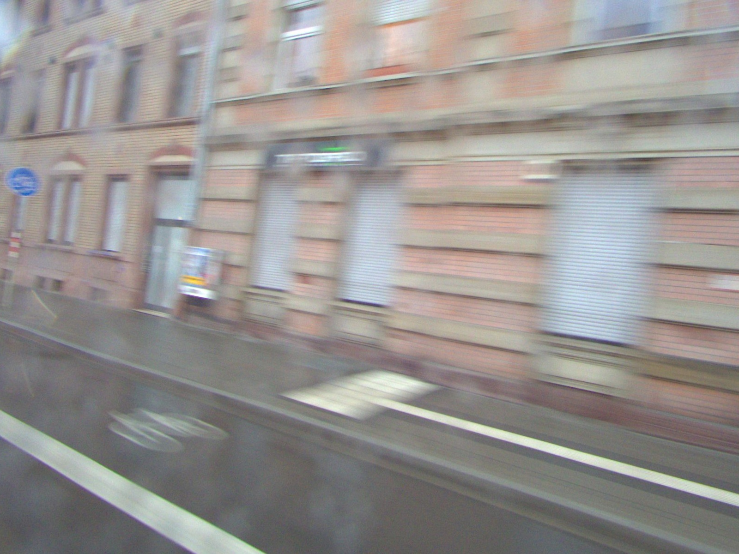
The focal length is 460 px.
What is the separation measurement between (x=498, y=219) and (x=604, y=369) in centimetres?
249

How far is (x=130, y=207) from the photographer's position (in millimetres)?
11919

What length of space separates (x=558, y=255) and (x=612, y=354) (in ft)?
4.94

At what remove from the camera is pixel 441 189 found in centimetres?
736

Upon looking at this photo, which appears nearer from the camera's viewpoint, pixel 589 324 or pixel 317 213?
pixel 589 324

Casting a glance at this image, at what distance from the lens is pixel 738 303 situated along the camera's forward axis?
5175mm

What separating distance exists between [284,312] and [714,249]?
7028 mm

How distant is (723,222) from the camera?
5330 mm

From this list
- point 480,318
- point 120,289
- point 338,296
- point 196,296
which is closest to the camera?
point 480,318

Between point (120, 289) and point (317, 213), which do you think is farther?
point (120, 289)

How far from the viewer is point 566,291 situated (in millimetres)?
6427

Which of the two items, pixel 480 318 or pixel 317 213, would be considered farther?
pixel 317 213

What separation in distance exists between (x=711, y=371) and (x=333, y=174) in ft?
21.4

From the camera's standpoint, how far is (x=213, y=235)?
1022 cm

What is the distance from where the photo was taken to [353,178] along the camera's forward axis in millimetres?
8579

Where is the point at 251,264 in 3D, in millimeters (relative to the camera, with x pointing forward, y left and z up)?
(9756, 2481, 258)

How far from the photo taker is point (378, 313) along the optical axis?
26.1 feet

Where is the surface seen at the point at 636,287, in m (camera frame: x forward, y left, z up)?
(5.97, -3.58, -0.14)

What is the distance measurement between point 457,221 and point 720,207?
3332mm

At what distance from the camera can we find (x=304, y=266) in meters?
8.73

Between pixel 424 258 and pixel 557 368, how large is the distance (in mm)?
2608

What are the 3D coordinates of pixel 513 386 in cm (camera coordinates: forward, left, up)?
(633, -205, -149)

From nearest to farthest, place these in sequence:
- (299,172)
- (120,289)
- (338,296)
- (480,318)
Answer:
(480,318) → (338,296) → (299,172) → (120,289)
